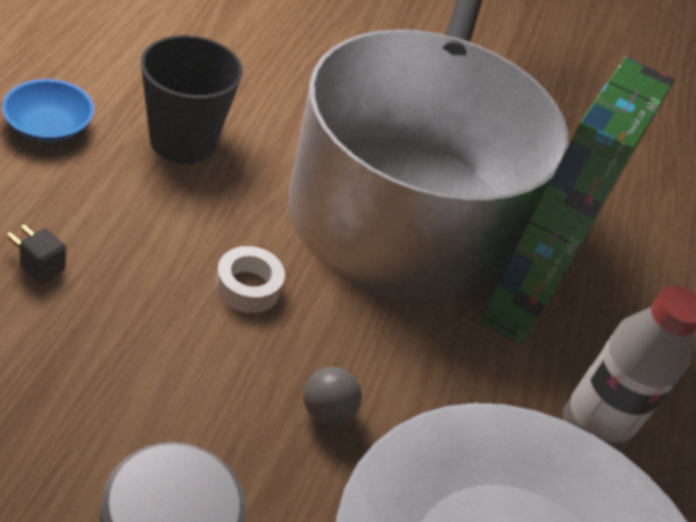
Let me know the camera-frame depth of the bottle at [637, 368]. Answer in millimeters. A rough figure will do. The bottle at [637, 368] sits about 647 millimetres away.
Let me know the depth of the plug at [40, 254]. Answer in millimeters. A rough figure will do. The plug at [40, 254] sits about 684 millimetres away.
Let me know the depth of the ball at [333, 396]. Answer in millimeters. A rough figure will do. The ball at [333, 396] sits about 648 millimetres away.
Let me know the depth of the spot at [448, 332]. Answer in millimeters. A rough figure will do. The spot at [448, 332] sits about 757 millimetres away.
